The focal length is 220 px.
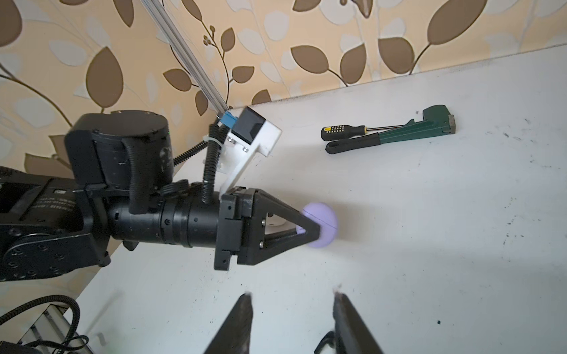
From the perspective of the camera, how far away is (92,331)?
44.9cm

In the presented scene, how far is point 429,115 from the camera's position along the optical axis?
0.386 meters

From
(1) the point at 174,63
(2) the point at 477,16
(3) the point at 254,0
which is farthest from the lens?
(1) the point at 174,63

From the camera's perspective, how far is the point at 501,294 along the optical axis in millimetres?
221

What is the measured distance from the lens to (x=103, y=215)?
0.207 metres

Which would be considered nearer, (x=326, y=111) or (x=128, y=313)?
(x=128, y=313)

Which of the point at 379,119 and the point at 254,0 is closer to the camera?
the point at 379,119

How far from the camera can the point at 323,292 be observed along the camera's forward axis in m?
0.301

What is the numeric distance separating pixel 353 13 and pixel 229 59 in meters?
0.410

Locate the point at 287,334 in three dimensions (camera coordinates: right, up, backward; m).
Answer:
(0.006, -0.190, -0.288)

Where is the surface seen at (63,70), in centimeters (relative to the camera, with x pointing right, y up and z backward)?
(-52.7, 23.9, -56.3)

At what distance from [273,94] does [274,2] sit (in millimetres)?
255

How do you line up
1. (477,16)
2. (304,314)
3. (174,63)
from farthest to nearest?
(174,63)
(477,16)
(304,314)

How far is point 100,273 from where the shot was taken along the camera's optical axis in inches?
22.06

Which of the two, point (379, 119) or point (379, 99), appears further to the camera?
point (379, 99)

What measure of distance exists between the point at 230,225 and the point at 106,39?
28.35 inches

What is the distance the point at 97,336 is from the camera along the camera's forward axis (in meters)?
0.434

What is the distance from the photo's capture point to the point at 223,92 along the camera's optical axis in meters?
0.874

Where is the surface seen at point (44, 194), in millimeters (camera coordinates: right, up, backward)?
(-215, -15, -211)

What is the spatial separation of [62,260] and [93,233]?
29 mm

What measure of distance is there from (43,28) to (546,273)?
37.77 inches

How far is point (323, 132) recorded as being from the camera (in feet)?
1.573

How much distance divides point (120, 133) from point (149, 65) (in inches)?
26.67
